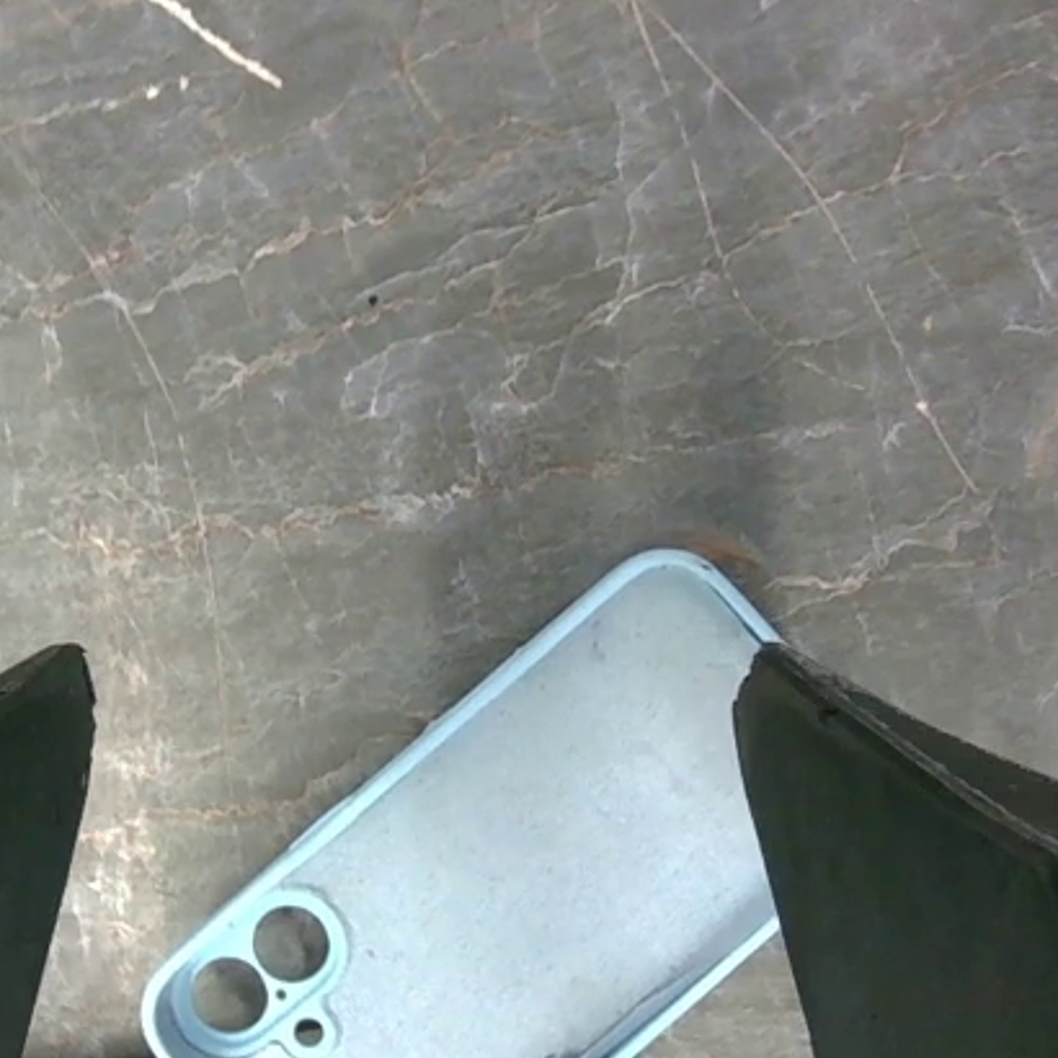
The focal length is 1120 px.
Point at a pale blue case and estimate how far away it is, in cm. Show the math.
Location: (532, 891)
Opposite edges: (395, 761), (640, 1048)
Size in pixels = √((640 − 395)² + (1048 − 761)²) = 377 px
True size ≈ 7.6 cm
Depth = focal length × true size / size in pixels = 1120 × 7.6 / 377 = 22.6 cm
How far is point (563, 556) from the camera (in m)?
0.237
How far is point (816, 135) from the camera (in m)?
0.227
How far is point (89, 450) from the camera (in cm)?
24.6
